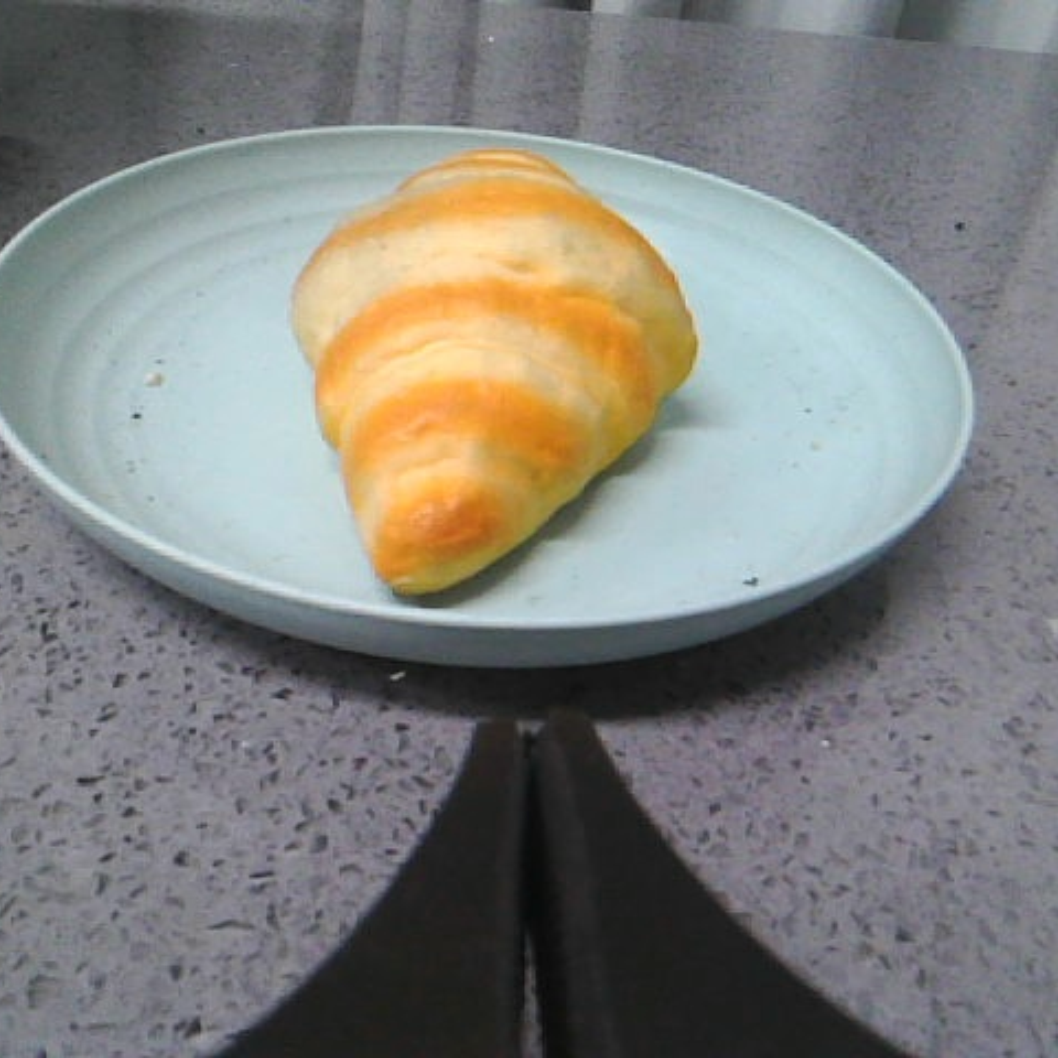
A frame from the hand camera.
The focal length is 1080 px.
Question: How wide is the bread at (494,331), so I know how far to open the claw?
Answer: About 7.4 cm.

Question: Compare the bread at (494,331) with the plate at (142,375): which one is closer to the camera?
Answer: The bread.

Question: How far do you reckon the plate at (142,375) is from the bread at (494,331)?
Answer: About 8.7 cm.

